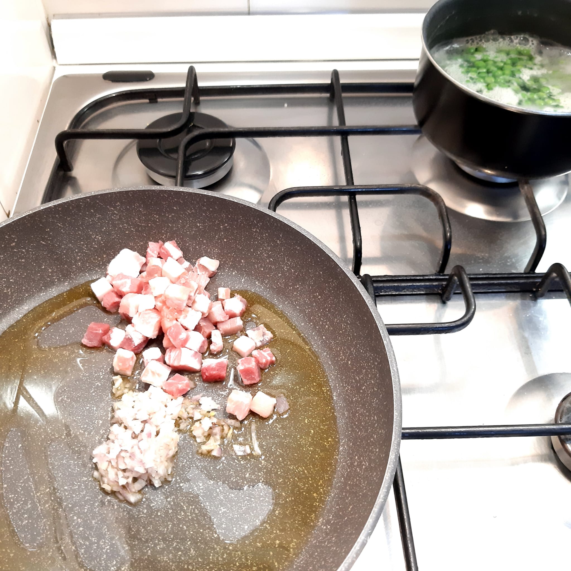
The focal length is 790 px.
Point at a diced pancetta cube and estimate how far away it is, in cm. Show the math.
Location: (126, 263)
Endpoints: (107, 268), (144, 258)
Size in the image = sqrt((144 - 107)^2 + (268 - 258)^2) = 38 px
Physical size: about 2.0 cm
Distance from the camera = focal length * physical size / size in the image = 790 * 2.0 / 38 = 41.6 cm
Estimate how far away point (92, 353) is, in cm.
39.5
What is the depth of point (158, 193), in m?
0.411
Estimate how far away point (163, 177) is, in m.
0.442
